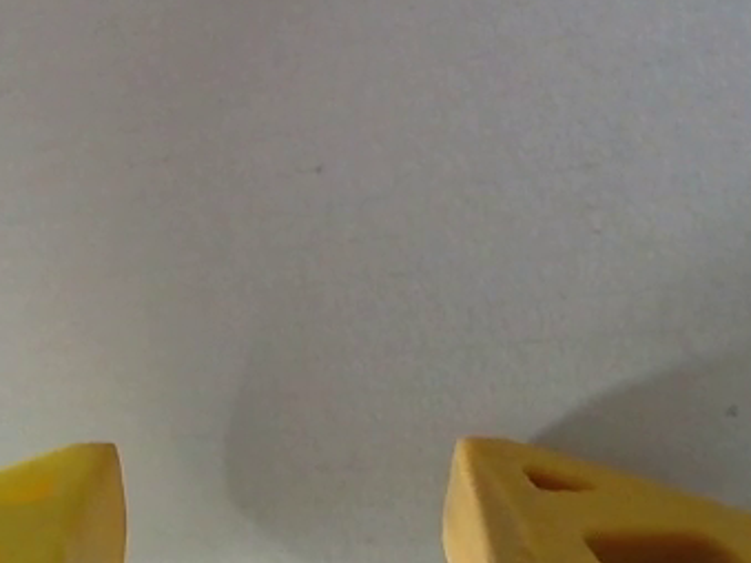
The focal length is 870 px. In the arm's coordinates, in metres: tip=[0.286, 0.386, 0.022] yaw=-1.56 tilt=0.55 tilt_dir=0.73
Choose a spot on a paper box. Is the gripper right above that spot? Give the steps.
Paper box: pixel (415, 72)
Going straight down, the gripper lands at: (319, 455)
Error right in the picture ~ 0.012 m
Error up in the picture ~ 0.045 m
Picture right, in the arm's axes = (cos(yaw), sin(yaw)) = (cos(-1.56), sin(-1.56)) = (0.011, -1.000)
Picture up, in the arm's axes = (-sin(yaw), cos(yaw)) = (1.000, 0.011)
Move = error right * picture right + error up * picture up = 0.012 * (0.011, -1.000) + 0.045 * (1.000, 0.011) = (0.045, -0.012) m
New position = tip + move = (0.286, 0.386) + (0.045, -0.012) = (0.331, 0.374) m
Length of the move = sqrt(0.045**2 + (-0.012)**2) = 0.047 m
Lined up (within 0.02 m)? 0.047 >= 0.02, so no
